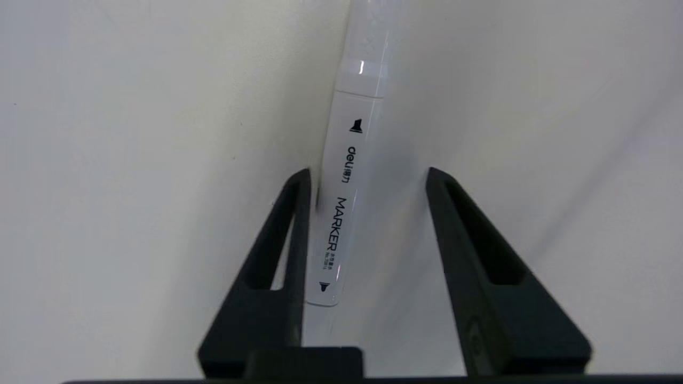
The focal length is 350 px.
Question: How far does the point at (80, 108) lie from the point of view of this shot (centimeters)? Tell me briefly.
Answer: That's 11.8 centimeters.

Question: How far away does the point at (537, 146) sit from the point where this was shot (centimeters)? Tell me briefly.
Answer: Estimated at 12.0 centimeters.

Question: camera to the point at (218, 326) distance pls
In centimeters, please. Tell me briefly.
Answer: It's roughly 7.5 centimeters from the lens.

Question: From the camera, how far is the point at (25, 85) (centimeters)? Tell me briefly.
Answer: Roughly 11.5 centimeters.

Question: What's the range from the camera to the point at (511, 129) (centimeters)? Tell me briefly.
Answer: 11.8 centimeters or so.

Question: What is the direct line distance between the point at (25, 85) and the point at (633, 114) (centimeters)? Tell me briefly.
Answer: Estimated: 20.5 centimeters.

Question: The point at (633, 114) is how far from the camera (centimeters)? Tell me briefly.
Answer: I'd estimate 11.5 centimeters.

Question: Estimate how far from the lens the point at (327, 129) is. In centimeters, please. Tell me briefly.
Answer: 11.0 centimeters, roughly.

